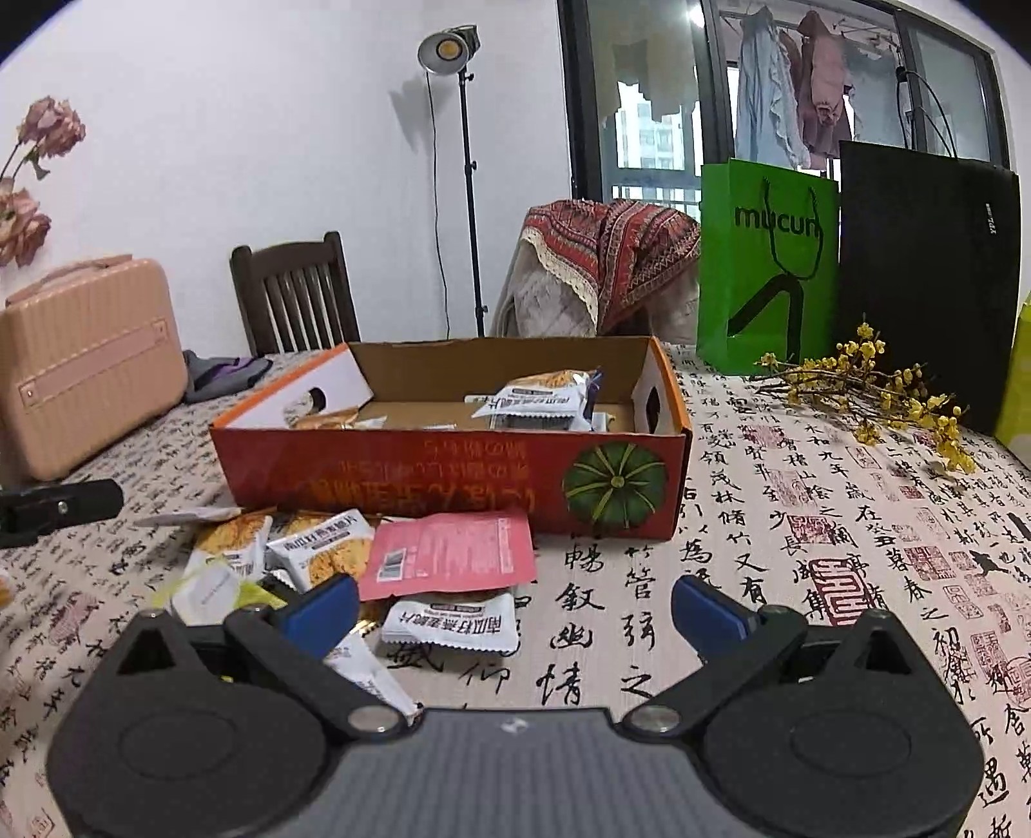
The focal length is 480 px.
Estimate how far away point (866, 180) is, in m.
0.385
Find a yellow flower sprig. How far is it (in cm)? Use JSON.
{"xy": [870, 386], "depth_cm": 39.3}
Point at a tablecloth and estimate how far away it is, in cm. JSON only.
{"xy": [774, 547], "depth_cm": 26.1}
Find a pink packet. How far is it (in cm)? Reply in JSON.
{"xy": [451, 555], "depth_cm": 24.2}
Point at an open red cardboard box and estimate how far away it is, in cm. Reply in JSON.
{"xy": [451, 477], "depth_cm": 28.1}
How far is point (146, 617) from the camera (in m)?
0.069
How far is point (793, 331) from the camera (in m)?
0.523
